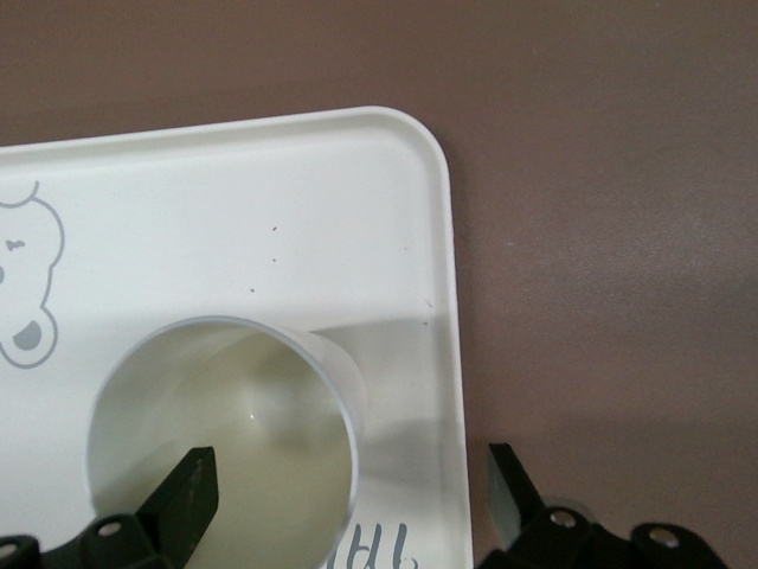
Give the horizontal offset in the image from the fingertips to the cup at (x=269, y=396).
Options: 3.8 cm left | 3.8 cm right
3.8 cm left

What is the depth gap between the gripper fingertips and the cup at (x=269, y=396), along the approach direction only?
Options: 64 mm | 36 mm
36 mm

